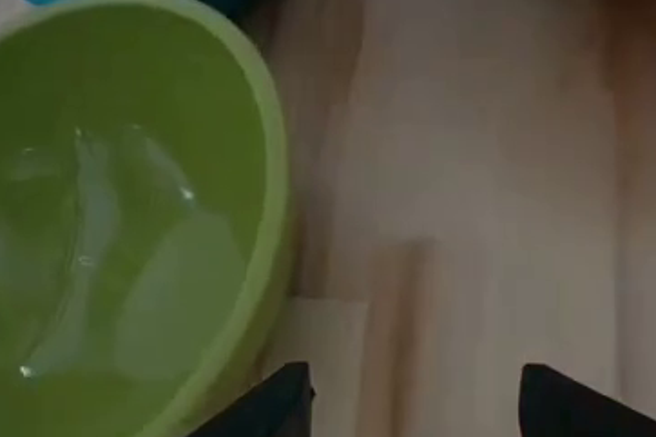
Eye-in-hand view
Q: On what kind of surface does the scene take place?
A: A wooden surface
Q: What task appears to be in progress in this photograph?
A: The specific task is unclear, as the gripper is open and holds nothing visible.
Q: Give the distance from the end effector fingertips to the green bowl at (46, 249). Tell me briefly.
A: Roughly 0.212 m.
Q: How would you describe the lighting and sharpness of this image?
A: The image is dimly lit and somewhat blurry.
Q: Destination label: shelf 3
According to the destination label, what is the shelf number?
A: Shelf 3
